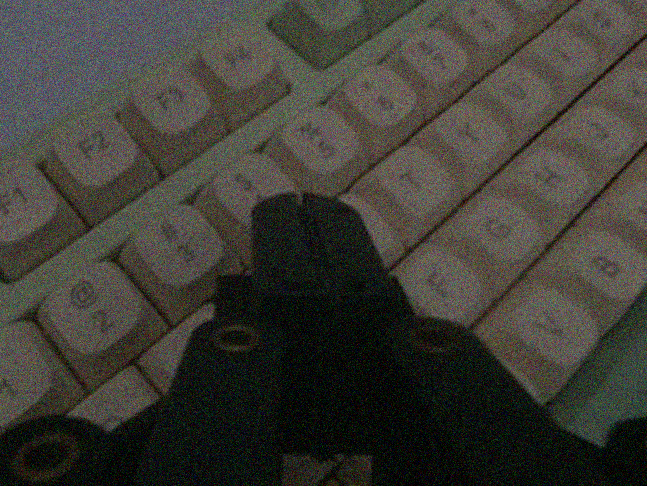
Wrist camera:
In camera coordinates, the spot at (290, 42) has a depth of 144 mm.
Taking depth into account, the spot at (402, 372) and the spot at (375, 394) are 10 mm apart.
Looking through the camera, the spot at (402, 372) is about 66 mm away.
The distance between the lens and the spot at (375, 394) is 74 mm.
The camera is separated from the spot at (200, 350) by 67 mm.
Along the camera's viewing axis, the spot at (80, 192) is 111 mm out.
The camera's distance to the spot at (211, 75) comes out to 126 mm.
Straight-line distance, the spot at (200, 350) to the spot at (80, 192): 59 mm.
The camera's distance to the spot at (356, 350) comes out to 76 mm.
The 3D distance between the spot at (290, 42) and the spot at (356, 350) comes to 94 mm.
